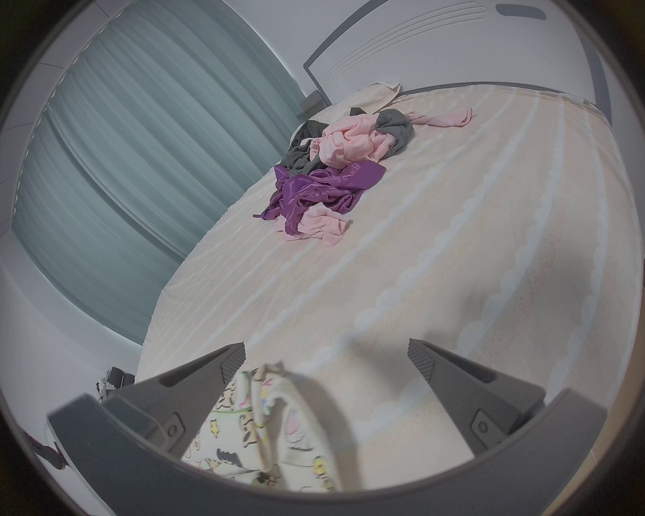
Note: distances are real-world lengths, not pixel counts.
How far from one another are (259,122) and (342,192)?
55.31 inches

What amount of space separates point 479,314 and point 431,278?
52 mm

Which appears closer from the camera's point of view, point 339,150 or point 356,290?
point 356,290

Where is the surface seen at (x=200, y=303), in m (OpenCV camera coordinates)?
(-0.340, 0.123, 0.417)

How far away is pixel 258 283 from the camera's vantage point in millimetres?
298

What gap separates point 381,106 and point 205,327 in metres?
0.969

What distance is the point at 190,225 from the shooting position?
48.62 inches

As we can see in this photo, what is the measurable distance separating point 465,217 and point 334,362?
20.1cm

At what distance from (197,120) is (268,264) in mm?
1427

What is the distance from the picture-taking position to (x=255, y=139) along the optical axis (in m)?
1.147

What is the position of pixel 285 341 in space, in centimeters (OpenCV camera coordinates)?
(-4.3, 9.8, 19.3)

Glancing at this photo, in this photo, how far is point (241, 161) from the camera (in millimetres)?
1187

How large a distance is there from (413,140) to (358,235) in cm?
27.5

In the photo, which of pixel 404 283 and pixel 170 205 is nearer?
pixel 404 283

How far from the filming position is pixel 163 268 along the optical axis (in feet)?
4.170

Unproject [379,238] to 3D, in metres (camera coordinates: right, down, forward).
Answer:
(0.070, -0.025, 0.207)

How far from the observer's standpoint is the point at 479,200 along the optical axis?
0.151m

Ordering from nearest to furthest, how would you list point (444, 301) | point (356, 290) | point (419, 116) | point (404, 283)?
point (444, 301)
point (404, 283)
point (356, 290)
point (419, 116)

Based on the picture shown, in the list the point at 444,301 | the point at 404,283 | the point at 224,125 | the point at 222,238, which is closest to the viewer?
the point at 444,301

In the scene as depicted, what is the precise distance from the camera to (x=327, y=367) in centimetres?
14.9

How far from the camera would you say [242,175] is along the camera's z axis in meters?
1.238

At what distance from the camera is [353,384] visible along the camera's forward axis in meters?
0.128

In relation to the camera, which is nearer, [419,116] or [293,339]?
[293,339]
